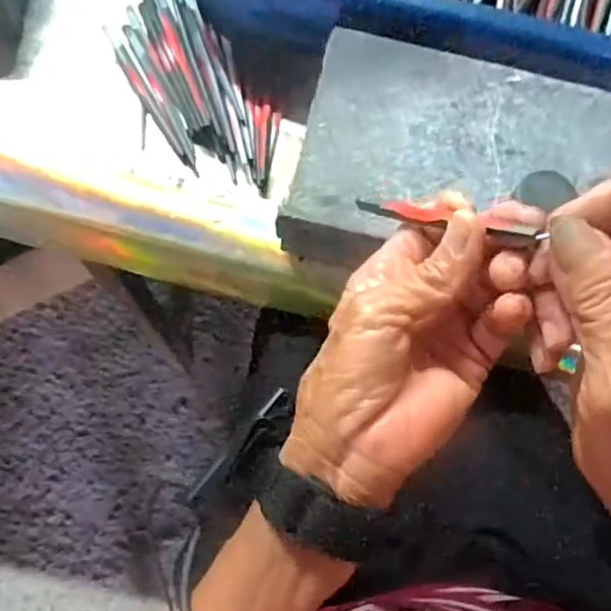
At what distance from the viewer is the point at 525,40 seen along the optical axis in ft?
1.466

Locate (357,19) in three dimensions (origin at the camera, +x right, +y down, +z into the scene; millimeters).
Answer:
(36, -184, 450)

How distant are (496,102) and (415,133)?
0.192 feet

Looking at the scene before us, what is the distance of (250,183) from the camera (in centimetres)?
45.6

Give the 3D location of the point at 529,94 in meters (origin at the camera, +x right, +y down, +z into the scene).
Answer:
(0.145, -0.130, 0.421)

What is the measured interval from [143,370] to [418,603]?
705 millimetres

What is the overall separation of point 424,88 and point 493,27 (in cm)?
7.2

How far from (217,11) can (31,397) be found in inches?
27.13

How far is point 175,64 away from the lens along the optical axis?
452 millimetres

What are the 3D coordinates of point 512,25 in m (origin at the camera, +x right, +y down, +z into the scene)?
(0.139, -0.180, 0.445)

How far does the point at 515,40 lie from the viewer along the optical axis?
44.8cm

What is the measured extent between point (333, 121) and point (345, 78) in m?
0.032

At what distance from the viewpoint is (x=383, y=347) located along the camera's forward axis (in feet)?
0.732

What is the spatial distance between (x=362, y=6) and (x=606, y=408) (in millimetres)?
347

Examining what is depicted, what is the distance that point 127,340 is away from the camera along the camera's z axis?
95.8 cm

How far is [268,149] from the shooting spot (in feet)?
1.503

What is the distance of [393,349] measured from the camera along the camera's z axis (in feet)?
0.737

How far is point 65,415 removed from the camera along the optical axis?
93.3 cm
